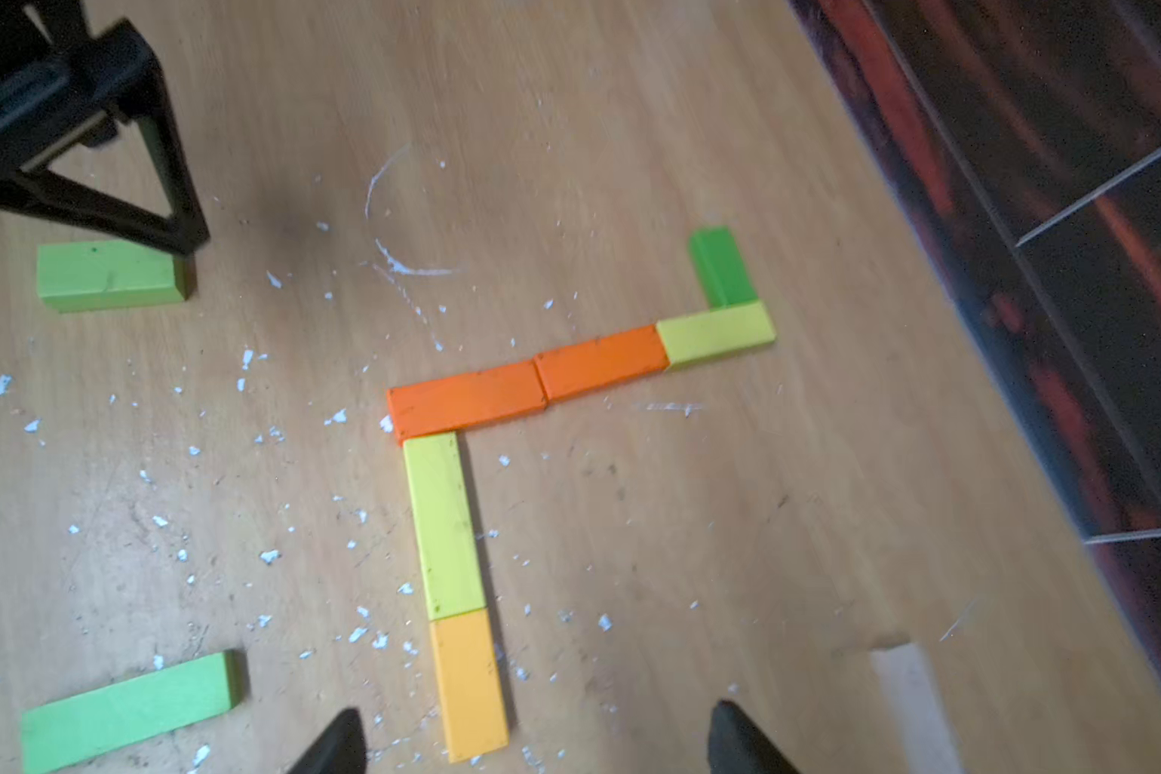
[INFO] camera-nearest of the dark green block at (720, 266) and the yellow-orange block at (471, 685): the yellow-orange block
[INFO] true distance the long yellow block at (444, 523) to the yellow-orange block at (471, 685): 7.5 cm
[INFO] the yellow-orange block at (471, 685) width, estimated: 3.0 cm
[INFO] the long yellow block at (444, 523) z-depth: 26.8 cm
